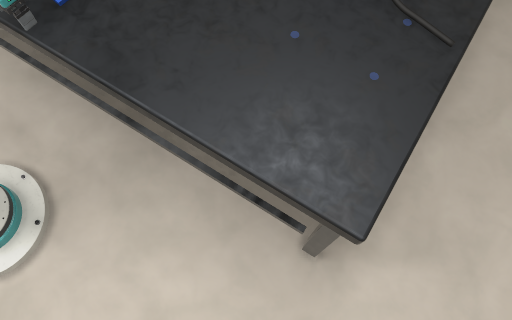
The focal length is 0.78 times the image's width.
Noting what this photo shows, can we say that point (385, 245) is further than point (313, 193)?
Yes

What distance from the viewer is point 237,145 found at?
3.974 feet

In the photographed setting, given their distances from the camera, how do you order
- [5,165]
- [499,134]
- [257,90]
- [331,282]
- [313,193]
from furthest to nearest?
[499,134] → [5,165] → [331,282] → [257,90] → [313,193]

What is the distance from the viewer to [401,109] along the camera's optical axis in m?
1.27

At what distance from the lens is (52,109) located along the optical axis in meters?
2.11

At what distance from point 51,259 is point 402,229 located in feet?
5.39

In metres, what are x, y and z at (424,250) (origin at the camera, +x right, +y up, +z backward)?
(0.793, -0.426, -1.887)

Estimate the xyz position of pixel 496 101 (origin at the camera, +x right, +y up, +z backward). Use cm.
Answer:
(131.1, 31.9, -218.8)

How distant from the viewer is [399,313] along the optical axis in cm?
178.4

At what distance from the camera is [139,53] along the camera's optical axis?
4.337 ft

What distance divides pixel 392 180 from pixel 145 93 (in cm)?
80.3

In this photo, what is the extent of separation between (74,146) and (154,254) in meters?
0.70

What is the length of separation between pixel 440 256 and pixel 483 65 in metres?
1.14

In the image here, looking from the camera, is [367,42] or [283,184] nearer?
[283,184]

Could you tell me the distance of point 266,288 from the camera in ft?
5.94

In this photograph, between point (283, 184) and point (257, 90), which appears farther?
point (257, 90)

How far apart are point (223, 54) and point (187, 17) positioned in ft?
0.65

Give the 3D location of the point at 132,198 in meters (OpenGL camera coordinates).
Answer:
(-0.599, -0.187, -1.945)

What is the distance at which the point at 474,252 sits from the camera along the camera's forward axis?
74.39 inches

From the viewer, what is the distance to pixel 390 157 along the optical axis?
1209 millimetres

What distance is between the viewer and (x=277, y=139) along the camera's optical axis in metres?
1.22

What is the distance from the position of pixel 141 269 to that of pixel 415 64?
4.656 feet

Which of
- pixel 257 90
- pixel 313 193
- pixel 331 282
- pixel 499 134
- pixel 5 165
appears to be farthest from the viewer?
pixel 499 134
